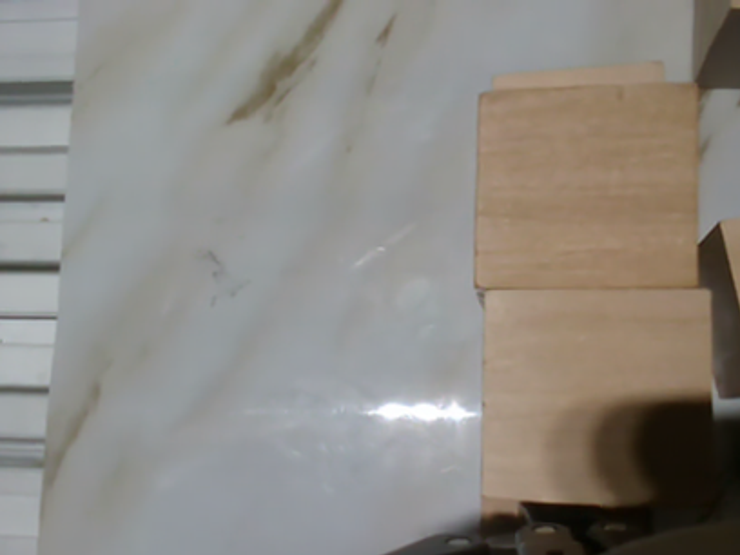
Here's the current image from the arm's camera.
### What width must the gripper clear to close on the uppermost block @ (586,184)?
4.9 cm.

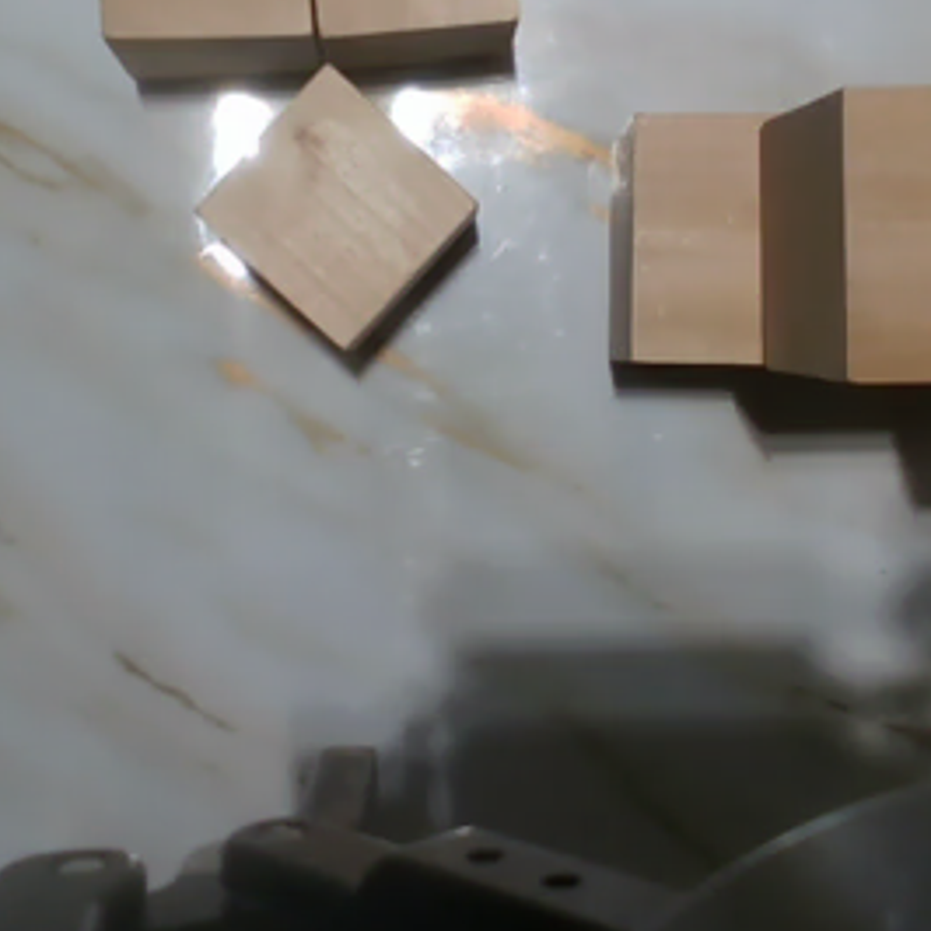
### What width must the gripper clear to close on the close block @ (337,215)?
4.9 cm.

